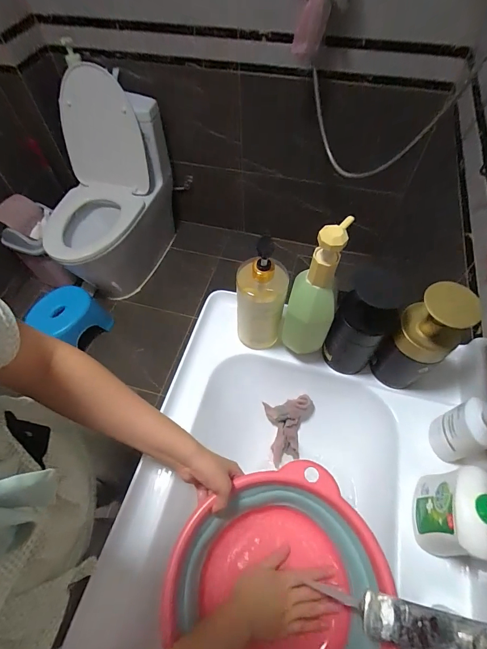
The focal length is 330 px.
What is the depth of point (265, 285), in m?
0.487
